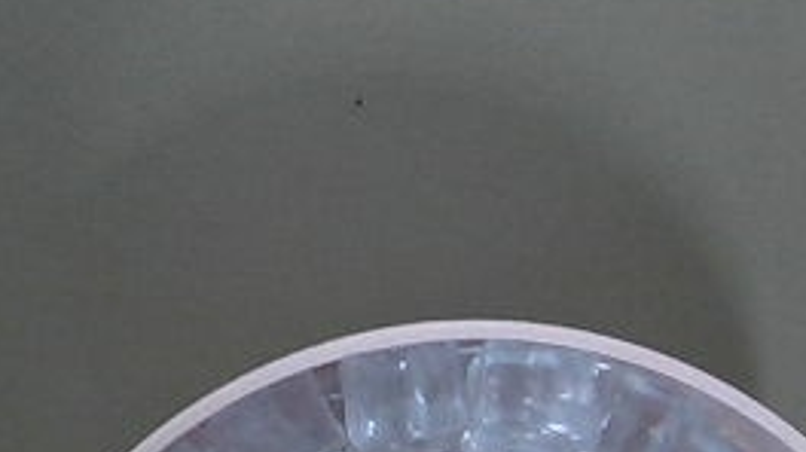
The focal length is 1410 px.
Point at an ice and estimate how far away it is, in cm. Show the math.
Location: (407, 389)
Endpoints: (347, 401), (463, 394)
Apparent span = √((463 - 347)² + (401 - 394)²) = 116 px
Physical span ≈ 2.3 cm
Depth = focal length · physical span / apparent span = 1410 · 2.3 / 116 = 28.0 cm
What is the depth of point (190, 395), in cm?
36.7
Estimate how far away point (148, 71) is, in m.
0.36
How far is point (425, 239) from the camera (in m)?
0.36
